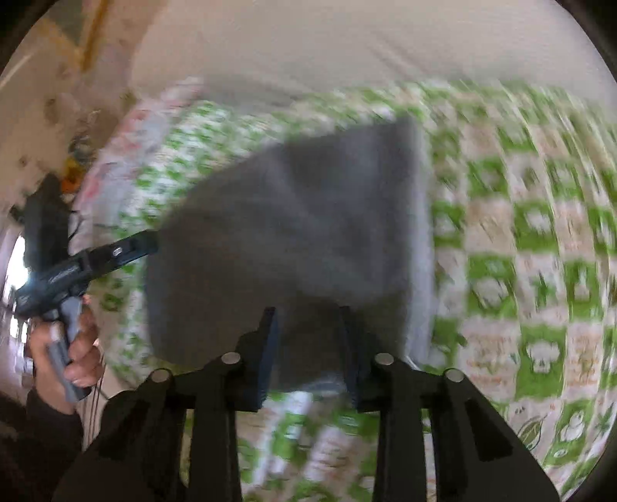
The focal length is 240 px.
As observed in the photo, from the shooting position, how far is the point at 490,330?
10.5 cm

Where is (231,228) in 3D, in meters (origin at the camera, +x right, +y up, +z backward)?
(-0.058, 0.022, -0.177)

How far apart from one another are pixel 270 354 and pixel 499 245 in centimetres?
15.6

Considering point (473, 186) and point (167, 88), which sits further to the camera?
point (167, 88)

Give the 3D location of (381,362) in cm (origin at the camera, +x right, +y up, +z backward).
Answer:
(2.6, -3.7, -7.4)

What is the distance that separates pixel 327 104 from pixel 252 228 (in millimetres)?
227

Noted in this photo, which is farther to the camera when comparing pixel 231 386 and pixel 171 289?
pixel 171 289

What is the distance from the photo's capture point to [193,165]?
39.2 cm

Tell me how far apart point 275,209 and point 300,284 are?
0.059 meters

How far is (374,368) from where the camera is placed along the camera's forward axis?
73 mm

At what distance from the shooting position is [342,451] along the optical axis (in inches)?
4.55

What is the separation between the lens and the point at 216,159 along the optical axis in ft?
1.195

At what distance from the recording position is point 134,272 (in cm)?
33.7

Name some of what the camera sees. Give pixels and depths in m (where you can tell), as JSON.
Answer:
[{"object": "bedsheet", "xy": [540, 270]}, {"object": "pants", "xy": [293, 216], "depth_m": 0.157}]

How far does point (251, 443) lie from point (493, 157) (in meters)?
0.314

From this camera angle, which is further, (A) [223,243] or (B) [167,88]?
(B) [167,88]

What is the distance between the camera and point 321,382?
0.369 ft

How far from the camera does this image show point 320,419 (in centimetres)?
14.1
